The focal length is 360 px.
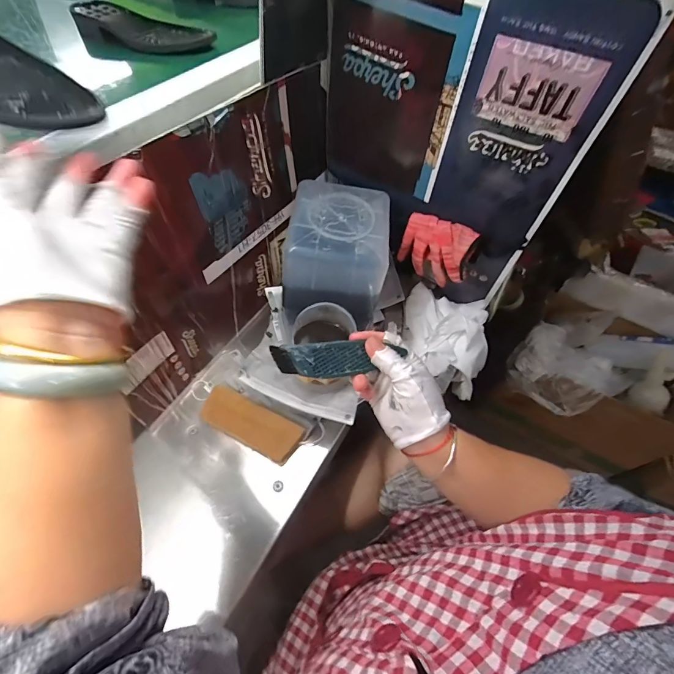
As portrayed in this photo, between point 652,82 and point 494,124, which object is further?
point 652,82

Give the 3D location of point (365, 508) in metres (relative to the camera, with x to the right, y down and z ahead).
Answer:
(0.048, 0.290, 0.615)

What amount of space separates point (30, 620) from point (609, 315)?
4.929 ft

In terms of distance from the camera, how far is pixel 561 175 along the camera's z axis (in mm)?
405

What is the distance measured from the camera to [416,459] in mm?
364

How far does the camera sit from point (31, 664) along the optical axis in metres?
0.16

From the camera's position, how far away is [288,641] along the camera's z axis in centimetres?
45.1

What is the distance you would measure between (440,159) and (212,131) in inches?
10.85

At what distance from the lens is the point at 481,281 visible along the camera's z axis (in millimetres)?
574

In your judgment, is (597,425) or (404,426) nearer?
(404,426)

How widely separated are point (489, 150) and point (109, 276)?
417mm

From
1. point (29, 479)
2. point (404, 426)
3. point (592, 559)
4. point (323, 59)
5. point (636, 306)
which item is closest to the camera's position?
point (29, 479)

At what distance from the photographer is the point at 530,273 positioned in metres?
1.45

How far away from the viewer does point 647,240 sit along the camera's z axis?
127.9cm

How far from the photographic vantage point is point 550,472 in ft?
1.23

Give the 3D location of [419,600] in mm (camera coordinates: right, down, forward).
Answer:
(68, 219, 302)

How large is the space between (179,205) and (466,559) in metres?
0.45

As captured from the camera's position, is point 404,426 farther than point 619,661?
Yes

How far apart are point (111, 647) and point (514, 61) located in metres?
0.54

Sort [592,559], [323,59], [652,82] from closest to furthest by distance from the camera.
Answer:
[592,559] → [323,59] → [652,82]

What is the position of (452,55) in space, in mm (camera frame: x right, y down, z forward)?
(120, -292, 377)

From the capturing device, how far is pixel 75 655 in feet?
0.56

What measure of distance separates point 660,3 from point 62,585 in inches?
22.02
